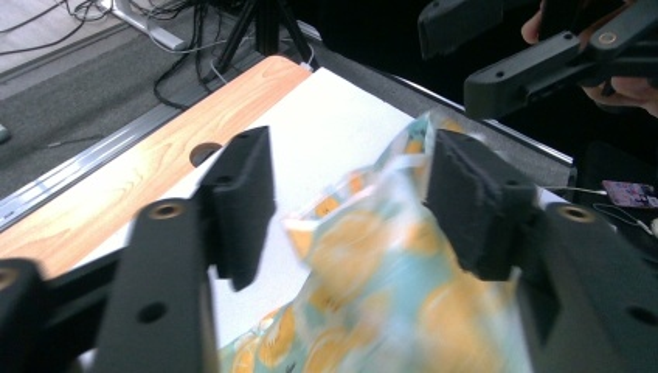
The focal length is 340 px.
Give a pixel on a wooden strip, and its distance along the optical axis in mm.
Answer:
(157,148), 447 mm

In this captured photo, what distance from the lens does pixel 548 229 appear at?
0.238 feet

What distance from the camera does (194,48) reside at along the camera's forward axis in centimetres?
154.7

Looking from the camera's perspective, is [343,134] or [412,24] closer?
[343,134]

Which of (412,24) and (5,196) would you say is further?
(412,24)

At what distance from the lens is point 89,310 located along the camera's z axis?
68 millimetres

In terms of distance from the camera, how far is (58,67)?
1.331 m

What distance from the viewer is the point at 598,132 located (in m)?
0.986

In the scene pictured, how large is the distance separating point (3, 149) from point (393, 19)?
1403mm

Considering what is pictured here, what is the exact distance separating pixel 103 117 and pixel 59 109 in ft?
0.493

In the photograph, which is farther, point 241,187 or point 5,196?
point 5,196

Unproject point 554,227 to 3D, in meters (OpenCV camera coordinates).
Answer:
(0.048, 0.009, 0.071)

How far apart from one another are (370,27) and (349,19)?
97 millimetres

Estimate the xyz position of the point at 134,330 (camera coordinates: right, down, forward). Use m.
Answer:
(-0.029, 0.021, 0.049)

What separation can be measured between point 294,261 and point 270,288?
37 millimetres

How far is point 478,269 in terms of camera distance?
86mm

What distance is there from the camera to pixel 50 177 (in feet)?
3.440

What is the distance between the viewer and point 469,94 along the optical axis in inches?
5.87
